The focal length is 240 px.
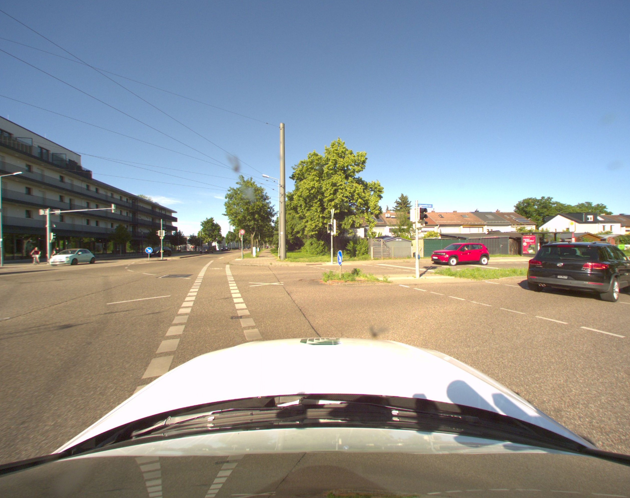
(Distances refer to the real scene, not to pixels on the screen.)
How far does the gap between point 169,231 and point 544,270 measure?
87.3m

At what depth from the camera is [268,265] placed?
735 inches

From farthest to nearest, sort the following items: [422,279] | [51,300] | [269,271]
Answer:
[269,271] > [422,279] > [51,300]

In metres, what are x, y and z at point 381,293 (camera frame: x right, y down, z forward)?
(2.06, 1.35, 7.54)

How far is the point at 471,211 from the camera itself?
171 ft

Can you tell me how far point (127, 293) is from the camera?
301 inches

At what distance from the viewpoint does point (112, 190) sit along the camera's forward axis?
45.8m

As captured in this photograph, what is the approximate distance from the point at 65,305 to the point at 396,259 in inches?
761

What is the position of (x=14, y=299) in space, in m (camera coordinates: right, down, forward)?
(-8.18, 1.36, 6.70)

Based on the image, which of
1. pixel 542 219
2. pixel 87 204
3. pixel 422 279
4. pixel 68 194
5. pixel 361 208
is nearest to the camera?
pixel 422 279

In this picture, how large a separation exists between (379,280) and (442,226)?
4464 centimetres

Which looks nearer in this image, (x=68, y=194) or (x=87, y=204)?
(x=68, y=194)

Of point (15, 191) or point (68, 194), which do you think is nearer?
point (15, 191)

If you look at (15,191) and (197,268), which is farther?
(15,191)

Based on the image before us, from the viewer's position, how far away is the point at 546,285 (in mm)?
7309

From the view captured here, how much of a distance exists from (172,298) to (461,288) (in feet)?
30.0

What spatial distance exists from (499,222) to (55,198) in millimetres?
74565

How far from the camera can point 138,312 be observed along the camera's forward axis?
220 inches

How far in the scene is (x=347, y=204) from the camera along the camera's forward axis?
20589 millimetres

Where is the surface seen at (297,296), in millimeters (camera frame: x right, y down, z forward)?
(-522, 1395, 7279)

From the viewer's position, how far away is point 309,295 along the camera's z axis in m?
7.36

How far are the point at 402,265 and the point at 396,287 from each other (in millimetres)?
8926

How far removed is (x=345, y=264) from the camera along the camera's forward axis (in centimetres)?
1837
